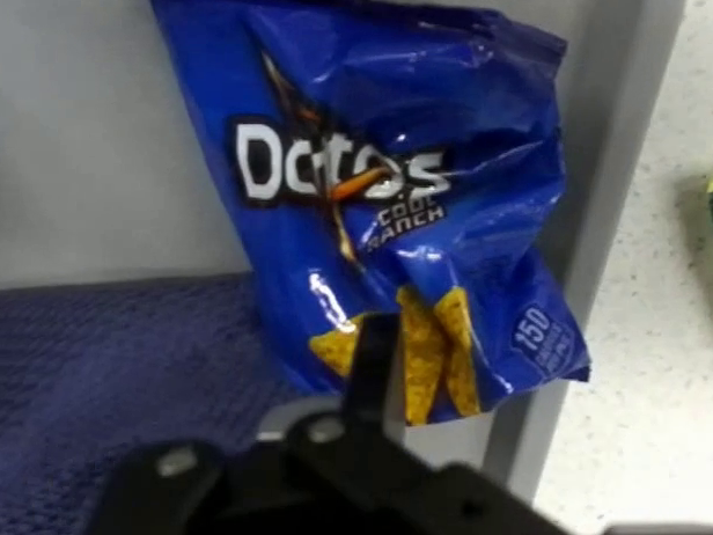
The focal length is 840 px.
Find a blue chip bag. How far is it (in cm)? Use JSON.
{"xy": [375, 108], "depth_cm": 20.5}
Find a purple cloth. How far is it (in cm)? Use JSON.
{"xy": [56, 376], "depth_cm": 26.5}
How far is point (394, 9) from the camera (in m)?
0.20
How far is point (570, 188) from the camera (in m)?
0.26
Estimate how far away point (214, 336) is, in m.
0.28
